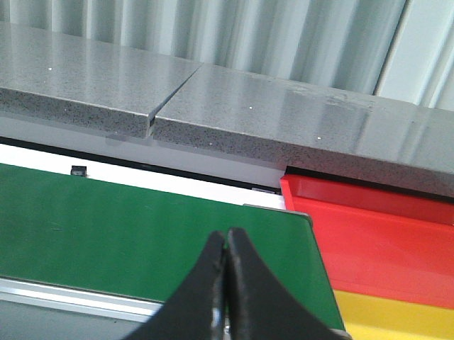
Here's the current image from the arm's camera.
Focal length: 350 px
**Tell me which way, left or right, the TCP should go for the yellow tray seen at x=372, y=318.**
For the yellow tray seen at x=372, y=318, it's right.

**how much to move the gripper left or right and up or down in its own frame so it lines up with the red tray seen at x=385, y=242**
In the tool frame, pointing the fingers straight at the red tray seen at x=385, y=242 calls for a shift of 21.8 cm to the right and 20.7 cm down.

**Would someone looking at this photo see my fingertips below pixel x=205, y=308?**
No.

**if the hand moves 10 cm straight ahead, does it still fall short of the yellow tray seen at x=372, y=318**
Yes

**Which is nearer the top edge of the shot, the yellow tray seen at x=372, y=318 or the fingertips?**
The fingertips are closer to the top edge than the yellow tray seen at x=372, y=318.

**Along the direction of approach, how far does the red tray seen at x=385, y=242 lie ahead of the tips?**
32.3 cm.

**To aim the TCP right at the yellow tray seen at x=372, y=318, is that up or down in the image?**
Go down to aim at the yellow tray seen at x=372, y=318.

